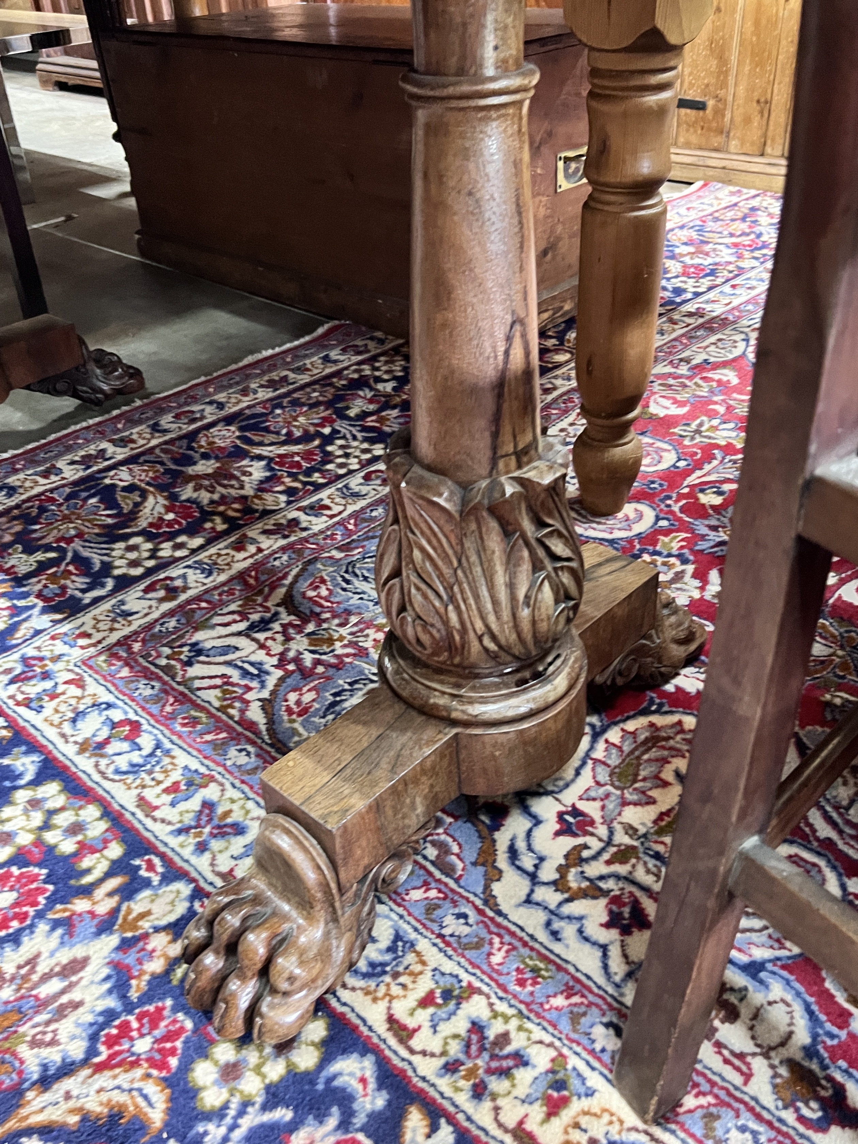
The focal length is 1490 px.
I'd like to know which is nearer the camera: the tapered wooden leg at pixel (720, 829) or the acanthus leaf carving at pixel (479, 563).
the tapered wooden leg
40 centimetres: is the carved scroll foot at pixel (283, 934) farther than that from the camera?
Yes
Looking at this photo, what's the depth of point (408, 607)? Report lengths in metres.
Estimated at 0.997 metres.
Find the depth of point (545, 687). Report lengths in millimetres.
Roughly 1028 millimetres from the viewpoint.
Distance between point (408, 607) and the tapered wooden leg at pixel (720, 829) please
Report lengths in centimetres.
Roughly 28.2 centimetres.
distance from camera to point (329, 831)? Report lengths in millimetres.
It's about 939 millimetres away.
